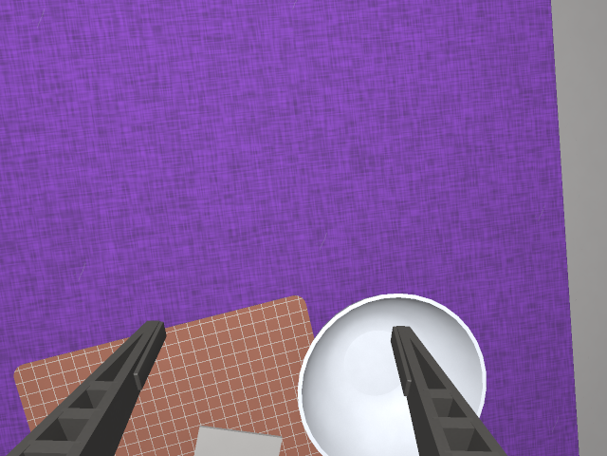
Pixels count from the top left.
**Taking depth into account, what's the distance between the bowl located at column 366, row 377 and the point at column 225, row 160? Measure in centimeters.**
22.3

**what is distance of the bowl located at column 366, row 377 to the camera
Measure in centimeters.**
33.3

**Range to the point at column 388, row 234? Measure in centimeters.**
33.2

**Could you tell me how far apart the point at column 499, row 282 and the point at column 546, row 286 really are? Measure in centimeters.**
4.6

